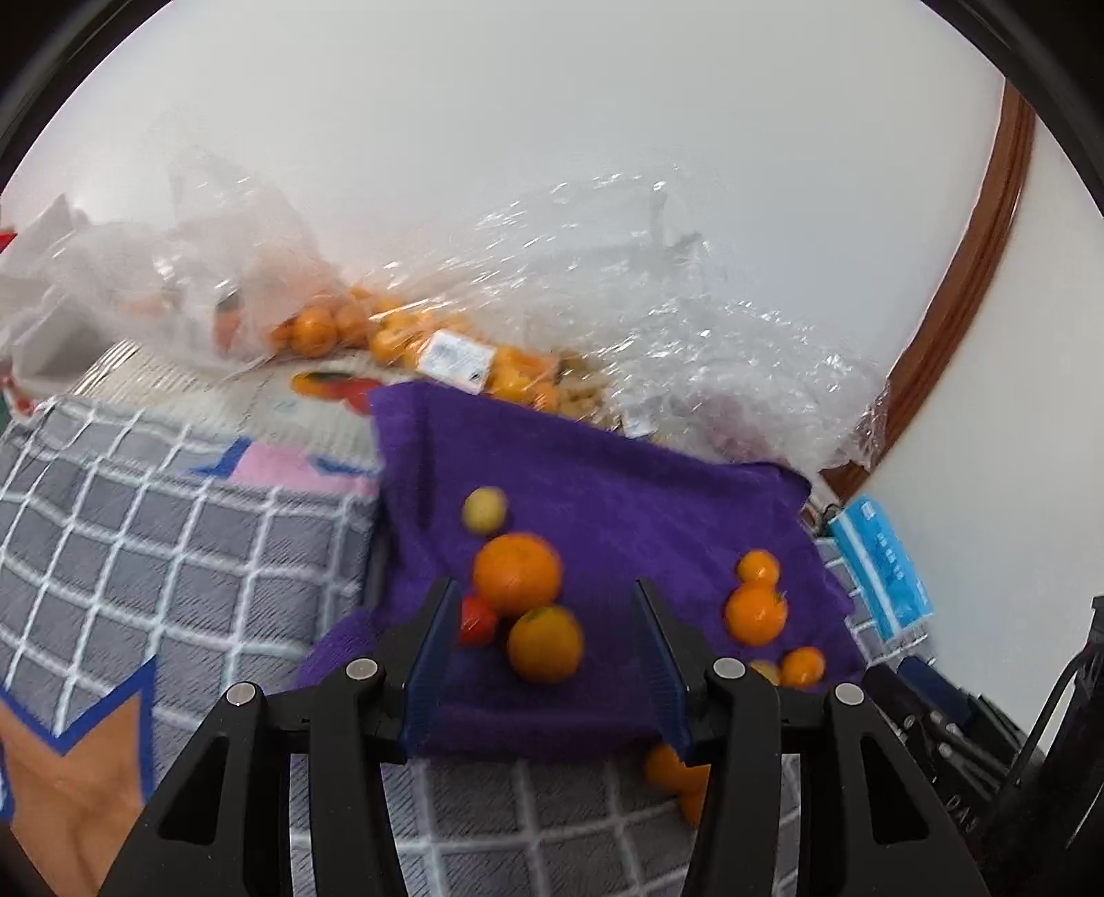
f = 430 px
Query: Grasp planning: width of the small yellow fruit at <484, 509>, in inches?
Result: Around 0.9in, I'd say.
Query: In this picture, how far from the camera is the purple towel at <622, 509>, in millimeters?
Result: 297mm, roughly.
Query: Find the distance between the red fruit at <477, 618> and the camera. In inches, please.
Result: 6.7in.
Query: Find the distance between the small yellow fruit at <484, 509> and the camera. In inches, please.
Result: About 8.7in.
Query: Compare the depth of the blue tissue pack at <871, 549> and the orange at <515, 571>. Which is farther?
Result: The blue tissue pack is more distant.
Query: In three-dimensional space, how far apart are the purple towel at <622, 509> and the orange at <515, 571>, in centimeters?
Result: roughly 13.1cm
